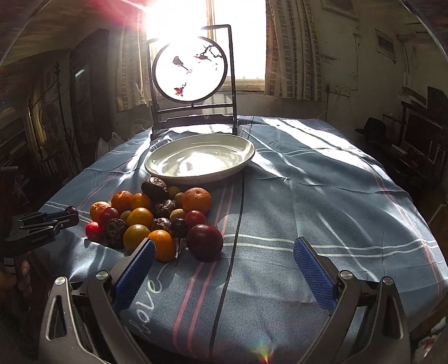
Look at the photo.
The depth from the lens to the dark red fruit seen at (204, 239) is 17.8 centimetres.
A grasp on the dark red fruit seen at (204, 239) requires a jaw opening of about 4.1 centimetres.
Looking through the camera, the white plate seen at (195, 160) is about 41.2 centimetres away.
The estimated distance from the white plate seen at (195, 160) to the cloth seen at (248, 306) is 34.7 centimetres.
